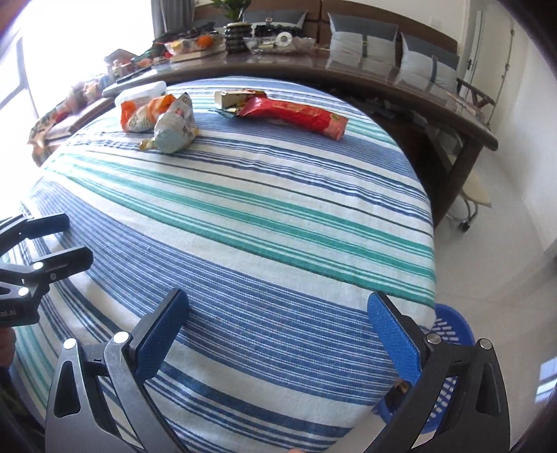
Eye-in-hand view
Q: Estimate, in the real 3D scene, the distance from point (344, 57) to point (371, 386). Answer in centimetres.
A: 93.5 cm
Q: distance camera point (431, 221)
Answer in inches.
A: 6.2 in
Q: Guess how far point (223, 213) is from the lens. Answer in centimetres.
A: 15.3 cm
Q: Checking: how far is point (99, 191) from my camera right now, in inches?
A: 6.7 in
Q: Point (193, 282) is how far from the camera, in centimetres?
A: 11.9 cm
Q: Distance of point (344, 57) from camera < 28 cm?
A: No
